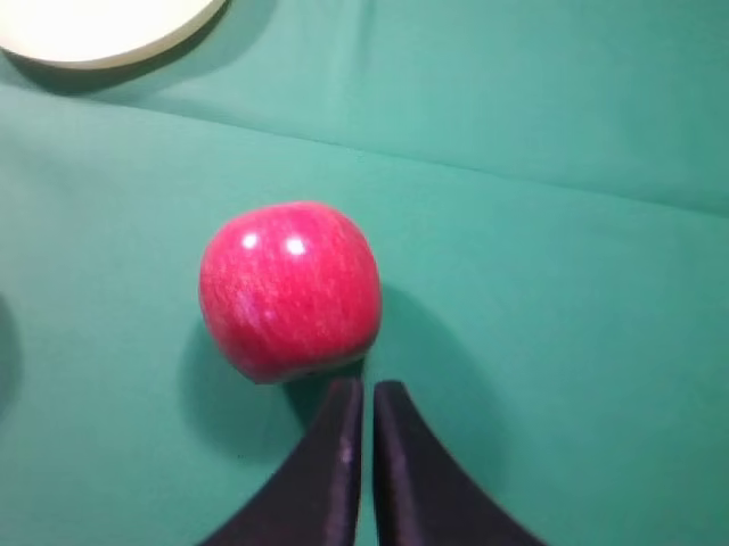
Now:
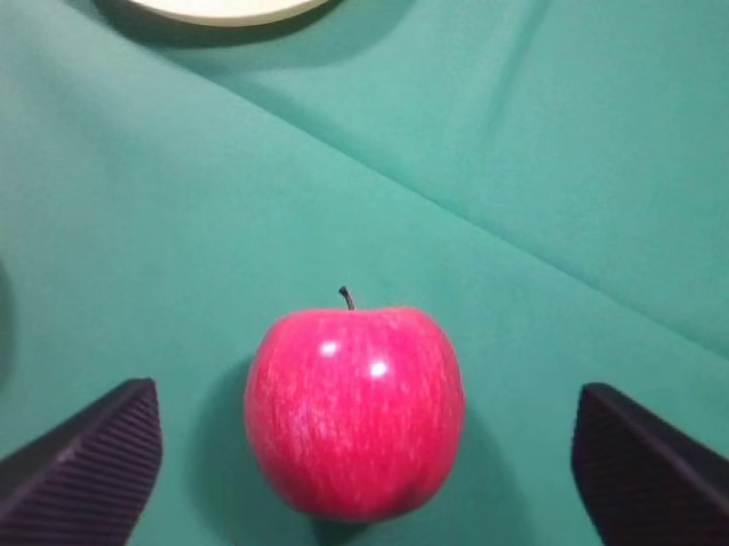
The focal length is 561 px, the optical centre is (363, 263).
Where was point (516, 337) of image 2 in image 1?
[426, 227]
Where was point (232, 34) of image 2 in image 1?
[139, 67]
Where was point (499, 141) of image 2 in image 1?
[371, 84]
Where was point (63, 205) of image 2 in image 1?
[33, 232]
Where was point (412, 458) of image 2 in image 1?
[331, 296]
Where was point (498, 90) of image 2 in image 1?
[360, 47]
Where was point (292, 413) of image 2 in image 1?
[227, 286]
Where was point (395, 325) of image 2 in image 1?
[295, 206]
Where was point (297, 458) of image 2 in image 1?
[242, 320]
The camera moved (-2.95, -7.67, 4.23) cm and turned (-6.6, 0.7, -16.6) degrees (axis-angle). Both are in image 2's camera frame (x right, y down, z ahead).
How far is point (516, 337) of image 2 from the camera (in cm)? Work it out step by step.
In image 1: (426, 227)
Lens distortion: small
Without the rotation = (426, 227) rotated by (6.6, -0.7, 16.6) degrees = (437, 181)
Parallax in y = 181 − 337 = -156 px
Pixels from centre = 181 − 263 = -82 px
Depth = (focal length × move down − pixels from centre × move ahead) ÷ parallax = (561 × (-7.67) − (-82) × 4.23) ÷ (-156) = (-4302.87 − (-346.86)) ÷ (-156) = -3956.01 ÷ (-156) = 25.4 cm
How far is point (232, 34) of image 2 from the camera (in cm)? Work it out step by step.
In image 1: (139, 67)
Lens distortion: small
Without the rotation = (139, 67) rotated by (6.6, -0.7, 16.6) degrees = (197, -71)
Parallax in y = -71 − 34 = -105 px
Pixels from centre = -71 − 263 = -334 px
Depth = (focal length × move down − pixels from centre × move ahead) ÷ parallax = (561 × (-7.67) − (-334) × 4.23) ÷ (-105) = (-4302.87 − (-1412.82)) ÷ (-105) = -2890.05 ÷ (-105) = 27.5 cm
